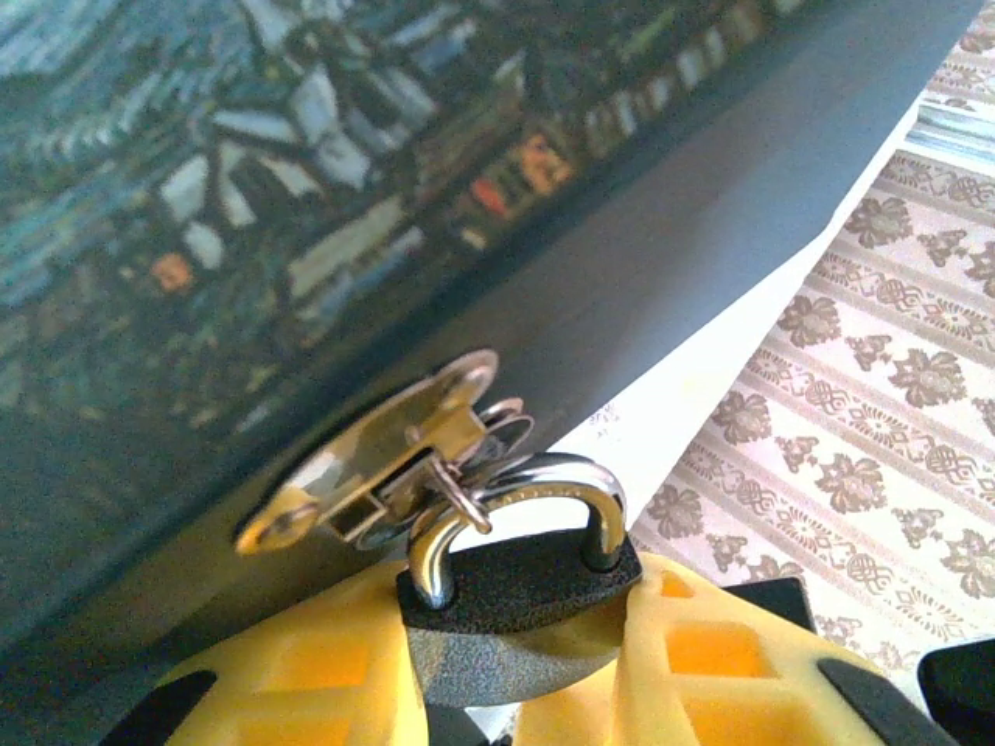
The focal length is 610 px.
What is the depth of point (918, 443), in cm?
64.4
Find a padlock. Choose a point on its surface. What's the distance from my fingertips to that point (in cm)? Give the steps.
Where the fingertips would meet: pixel (514, 595), depth ≈ 9.4 cm
Padlock: pixel (513, 620), depth ≈ 7.6 cm
Forward = object depth - fingertip depth = 7.6 - 9.4 = -1.8 cm
Right of the fingertips ≈ 0.0 cm
Down from the fingertips ≈ -0.3 cm
Distance = √(forward² + right² + down²) = √((-1.8)² + 0.0² + (-0.3)²) = 1.8 cm
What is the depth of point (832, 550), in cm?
65.4
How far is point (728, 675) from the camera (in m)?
0.063
